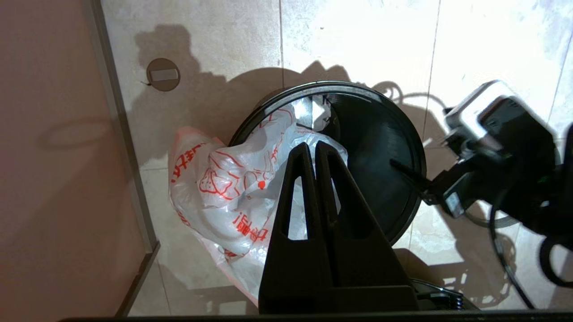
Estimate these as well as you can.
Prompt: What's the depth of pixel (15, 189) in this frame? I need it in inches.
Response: It's about 12.1 inches away.

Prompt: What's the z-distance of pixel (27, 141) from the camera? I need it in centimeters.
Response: Close to 32.6 centimeters.

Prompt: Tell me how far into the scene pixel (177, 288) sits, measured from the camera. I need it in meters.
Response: About 0.705 meters from the camera.

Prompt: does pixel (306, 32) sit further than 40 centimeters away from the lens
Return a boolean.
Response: True

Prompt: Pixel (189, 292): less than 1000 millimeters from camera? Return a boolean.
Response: True

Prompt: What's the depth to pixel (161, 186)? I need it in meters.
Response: Estimated at 0.621 meters.

